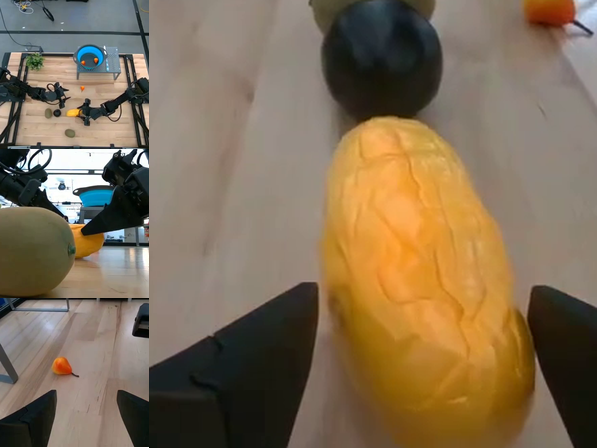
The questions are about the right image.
Estimate depth: the blackish round fruit at (382,58). (in inches) Leave out the unit.
7.5

Estimate the distance between the camera and the elongated yellow-orange fruit at (422,290). (in inches) Leave out the unit.
3.8

Which one is more distant from the lens: the surface at (257,19) or the surface at (320,100)?
surface at (257,19)

